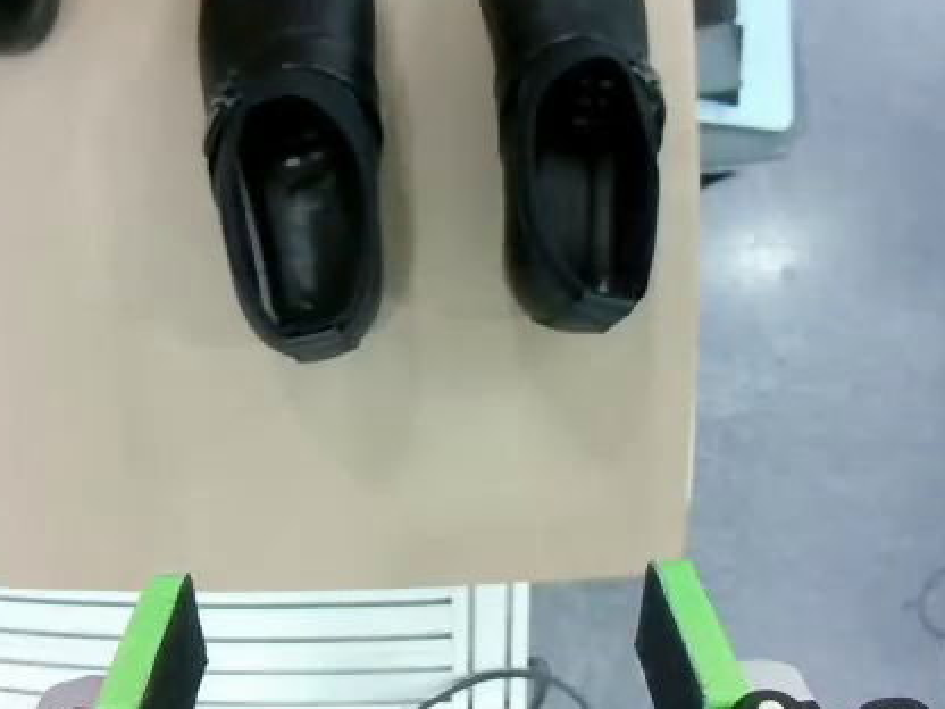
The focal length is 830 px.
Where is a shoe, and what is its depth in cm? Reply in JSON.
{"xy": [285, 32], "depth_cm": 34.8}
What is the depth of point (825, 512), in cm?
145.8
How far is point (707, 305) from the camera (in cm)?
139.1
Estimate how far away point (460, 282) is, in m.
0.445
